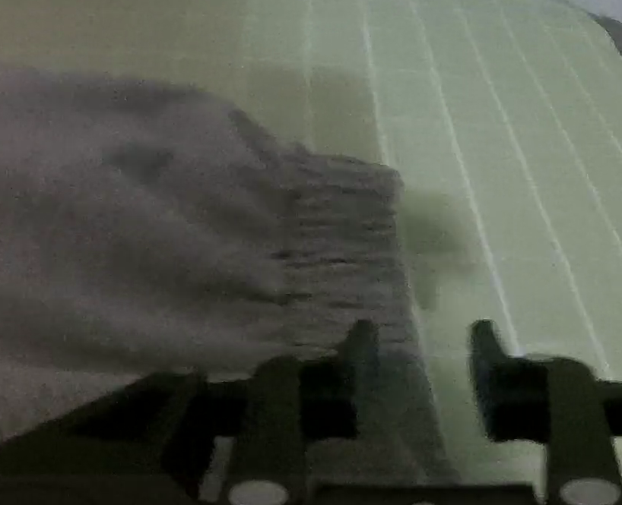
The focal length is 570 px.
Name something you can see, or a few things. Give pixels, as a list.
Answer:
- ribbed waistband [340,243]

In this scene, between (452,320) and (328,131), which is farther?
(328,131)

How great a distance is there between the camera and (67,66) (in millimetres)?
288

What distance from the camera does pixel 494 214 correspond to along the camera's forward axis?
0.254 m

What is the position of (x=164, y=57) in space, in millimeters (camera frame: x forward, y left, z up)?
(301, 87, 107)

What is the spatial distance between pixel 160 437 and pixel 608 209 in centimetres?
26.6

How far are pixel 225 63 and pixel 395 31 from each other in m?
0.122

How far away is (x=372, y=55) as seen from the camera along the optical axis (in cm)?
32.9

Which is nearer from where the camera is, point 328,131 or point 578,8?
point 328,131

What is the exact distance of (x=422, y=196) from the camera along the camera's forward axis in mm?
256

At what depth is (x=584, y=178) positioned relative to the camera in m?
0.280

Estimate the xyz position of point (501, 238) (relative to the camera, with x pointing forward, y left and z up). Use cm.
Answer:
(24.5, -8.5, 0.6)

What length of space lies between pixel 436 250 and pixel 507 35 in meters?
0.229

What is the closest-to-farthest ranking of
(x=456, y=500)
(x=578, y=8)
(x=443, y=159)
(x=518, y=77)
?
(x=456, y=500), (x=443, y=159), (x=518, y=77), (x=578, y=8)

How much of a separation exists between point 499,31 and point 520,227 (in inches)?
7.92

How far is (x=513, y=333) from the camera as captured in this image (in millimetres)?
212

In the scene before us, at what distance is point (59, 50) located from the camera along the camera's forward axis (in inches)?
11.70

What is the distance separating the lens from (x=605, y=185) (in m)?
0.279
